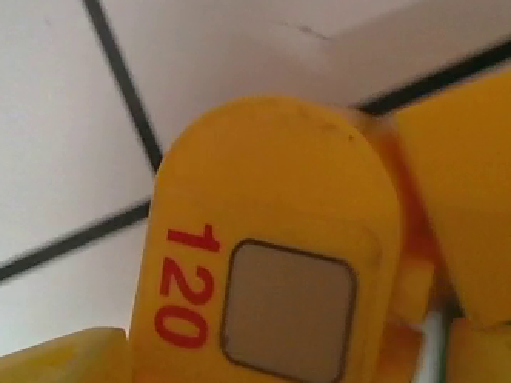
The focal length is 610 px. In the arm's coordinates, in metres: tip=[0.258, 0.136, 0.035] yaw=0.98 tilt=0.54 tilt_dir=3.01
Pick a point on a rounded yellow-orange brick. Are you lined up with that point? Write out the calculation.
Rounded yellow-orange brick: pixel (259, 282)
Going straight down, the gripper lands at: (286, 356)
Gap right in the image ~ -0.002 m
Gap up in the image ~ 0.013 m
Image right, in the arm's axes = (cos(yaw), sin(yaw)) = (cos(0.98), sin(0.98)) = (0.557, 0.830)
Image up, in the arm's axes = (-sin(yaw), cos(yaw)) = (-0.830, 0.557)
Move = gap right * image right + gap up * image up = -0.002 * (0.557, 0.830) + 0.013 * (-0.830, 0.557) = (-0.012, 0.006) m
New position = tip + move = (0.258, 0.136) + (-0.012, 0.006) = (0.246, 0.142) m
Distance to move = sqrt((-0.012)**2 + 0.006**2) = 0.013 m
Lined up (within 0.02 m)? 0.013 < 0.02, so yes
